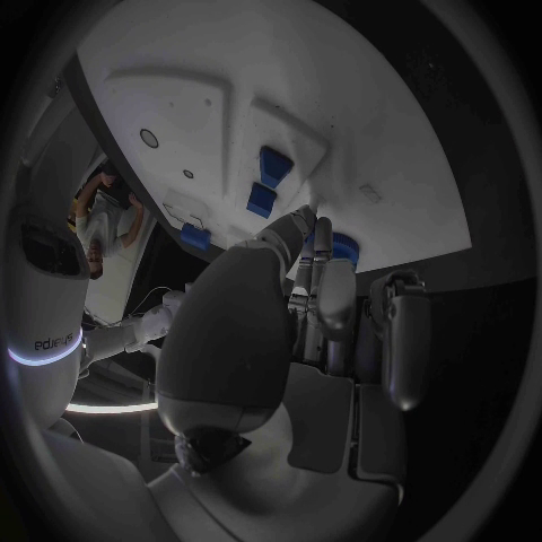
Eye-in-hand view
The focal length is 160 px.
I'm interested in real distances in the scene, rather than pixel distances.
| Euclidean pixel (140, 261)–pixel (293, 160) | 1605 millimetres |
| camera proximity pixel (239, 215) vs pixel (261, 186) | pixel (261, 186) |
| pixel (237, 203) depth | 161 millimetres |
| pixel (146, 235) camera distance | 1136 millimetres |
